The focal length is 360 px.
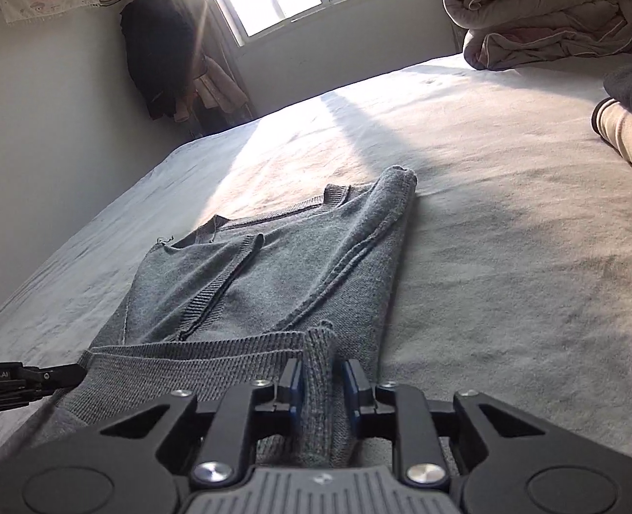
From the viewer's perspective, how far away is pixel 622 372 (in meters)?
0.10

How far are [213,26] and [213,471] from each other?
2.77 metres

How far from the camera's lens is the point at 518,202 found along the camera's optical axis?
0.23 metres

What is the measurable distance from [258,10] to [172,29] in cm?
62.7

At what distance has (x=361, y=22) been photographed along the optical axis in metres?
1.95

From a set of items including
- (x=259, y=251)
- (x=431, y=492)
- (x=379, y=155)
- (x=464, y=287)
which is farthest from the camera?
(x=379, y=155)

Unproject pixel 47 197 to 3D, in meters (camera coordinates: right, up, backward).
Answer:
(-1.438, 0.347, -1.545)

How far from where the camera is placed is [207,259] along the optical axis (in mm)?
332

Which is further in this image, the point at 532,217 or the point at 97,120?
the point at 97,120

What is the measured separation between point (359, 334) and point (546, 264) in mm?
113

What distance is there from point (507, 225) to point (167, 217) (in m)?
0.57

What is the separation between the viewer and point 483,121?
396mm

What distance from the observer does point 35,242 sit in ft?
4.76

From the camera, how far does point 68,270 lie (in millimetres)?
713

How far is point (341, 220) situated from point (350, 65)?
7.253ft

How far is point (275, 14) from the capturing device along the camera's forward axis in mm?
2156

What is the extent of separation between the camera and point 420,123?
0.48 meters

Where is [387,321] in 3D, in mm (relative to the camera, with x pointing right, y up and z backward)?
(38, -34, -191)

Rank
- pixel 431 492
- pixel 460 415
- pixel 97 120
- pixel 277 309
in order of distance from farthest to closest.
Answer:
pixel 97 120
pixel 277 309
pixel 460 415
pixel 431 492

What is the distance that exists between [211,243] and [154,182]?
103.2 centimetres

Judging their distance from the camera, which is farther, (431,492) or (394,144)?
(394,144)

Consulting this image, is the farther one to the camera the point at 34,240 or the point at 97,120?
the point at 97,120

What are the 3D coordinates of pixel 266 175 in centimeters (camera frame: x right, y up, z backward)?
(-7.8, 13.0, -56.6)
